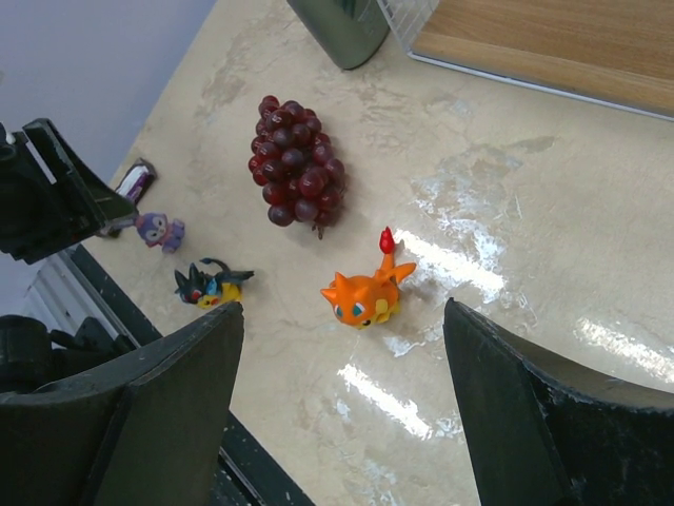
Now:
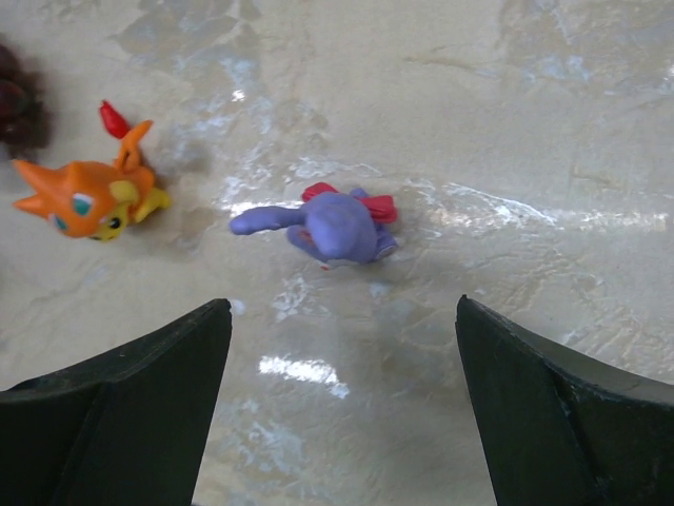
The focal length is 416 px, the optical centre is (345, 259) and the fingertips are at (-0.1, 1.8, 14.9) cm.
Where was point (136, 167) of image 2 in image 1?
[390, 284]
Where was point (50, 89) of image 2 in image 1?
[351, 189]
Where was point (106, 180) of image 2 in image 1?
[375, 297]
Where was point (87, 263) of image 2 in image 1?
[326, 317]
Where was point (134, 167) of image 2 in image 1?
[388, 281]
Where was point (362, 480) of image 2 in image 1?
out of view
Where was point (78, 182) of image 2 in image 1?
[361, 296]
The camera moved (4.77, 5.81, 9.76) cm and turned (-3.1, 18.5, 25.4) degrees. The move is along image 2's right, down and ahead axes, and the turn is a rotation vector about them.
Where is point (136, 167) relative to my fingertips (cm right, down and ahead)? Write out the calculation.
Match in image 1: (390, 284)
Lens distortion: small
Without the rotation = (390, 284) rotated by (3.1, -18.5, -25.4) degrees = (260, 270)
Shift in x = 260 - 136 = 124 px
Pixels from centre = 260 - 345 = -85 px
Depth = (focal length * move right - pixels from centre * move ahead) / shift = (416 * 4.77 - (-85) * 9.76) / 124 = (1984.32 - (-829.6)) / 124 = 2813.92 / 124 = 22.7 cm
Right of the camera = (x - centre x) * depth / focal length = (136 - 345) * 22.7 / 416 = -11.4 cm
Down from the camera = (y - centre y) * depth / focal length = (167 - 259) * 22.7 / 416 = -5.0 cm
Offset = (right, down, depth) - fingertips = (-11.4, -5.0, 22.7) - (-0.1, 1.8, 14.9) = (-11.3, -6.8, 7.8) cm
If I closed now, would that point be between the fingertips? no
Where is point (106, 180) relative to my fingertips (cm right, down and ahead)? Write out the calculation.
Match in image 1: (375, 297)
Lens distortion: small
Without the rotation = (375, 297) rotated by (3.1, -18.5, -25.4) degrees = (252, 289)
Shift in x = 252 - 106 = 146 px
Pixels from centre = 252 - 345 = -93 px
Depth = (focal length * move right - pixels from centre * move ahead) / shift = (416 * 4.77 - (-93) * 9.76) / 146 = (1984.32 - (-907.68)) / 146 = 2892 / 146 = 19.8 cm
Right of the camera = (x - centre x) * depth / focal length = (106 - 345) * 19.8 / 416 = -11.4 cm
Down from the camera = (y - centre y) * depth / focal length = (180 - 259) * 19.8 / 416 = -3.8 cm
Offset = (right, down, depth) - fingertips = (-11.4, -3.8, 19.8) - (-0.1, 1.8, 14.9) = (-11.3, -5.6, 4.9) cm
If I closed now, would that point be between the fingertips? no
